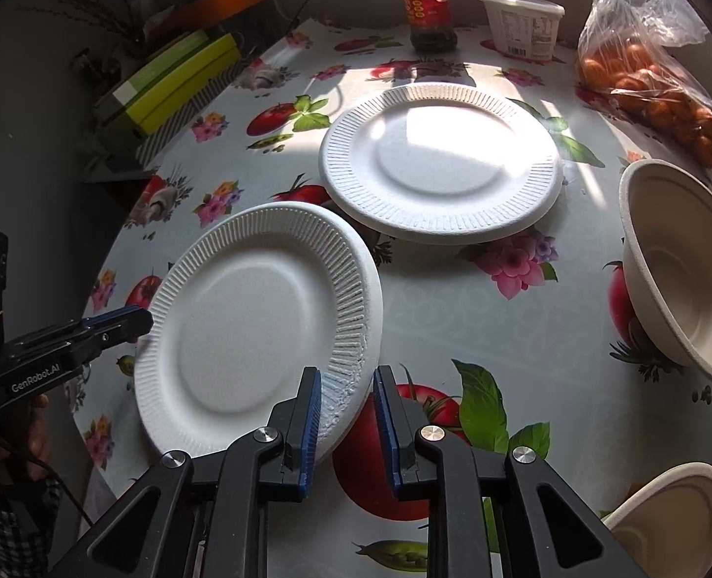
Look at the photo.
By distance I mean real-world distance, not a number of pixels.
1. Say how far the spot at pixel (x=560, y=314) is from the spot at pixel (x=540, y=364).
Roughly 3.0 centimetres.
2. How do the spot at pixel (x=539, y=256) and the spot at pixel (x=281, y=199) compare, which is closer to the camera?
Closer: the spot at pixel (x=539, y=256)
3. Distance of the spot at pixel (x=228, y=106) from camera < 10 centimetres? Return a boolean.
False
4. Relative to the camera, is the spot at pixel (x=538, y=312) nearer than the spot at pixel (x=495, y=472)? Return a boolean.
False
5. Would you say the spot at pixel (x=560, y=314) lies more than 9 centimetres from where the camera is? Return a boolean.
True
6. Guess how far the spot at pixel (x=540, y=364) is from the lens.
Somewhere near 12.5 centimetres.
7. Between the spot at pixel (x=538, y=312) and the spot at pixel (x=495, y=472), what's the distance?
Just about 10.0 centimetres.
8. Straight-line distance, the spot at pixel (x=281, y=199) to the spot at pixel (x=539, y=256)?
My estimate is 18.8 centimetres.
